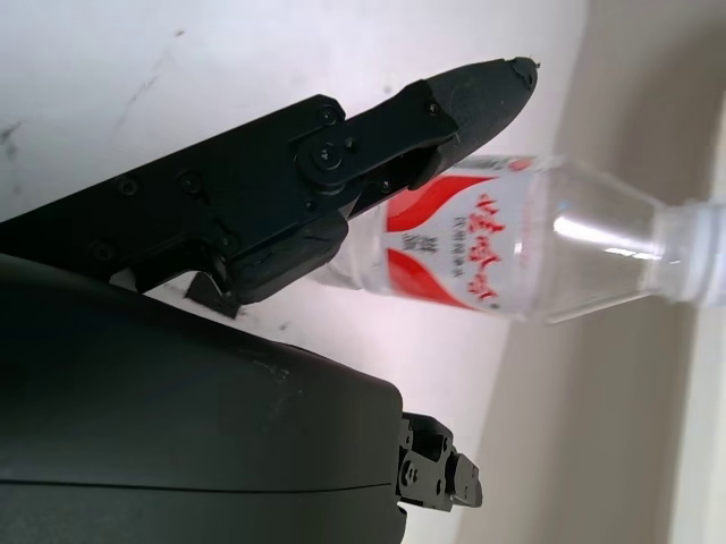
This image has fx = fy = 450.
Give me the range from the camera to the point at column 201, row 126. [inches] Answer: 6.6
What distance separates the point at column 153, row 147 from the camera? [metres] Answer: 0.154
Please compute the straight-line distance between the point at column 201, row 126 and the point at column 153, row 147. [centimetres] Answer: 2.1
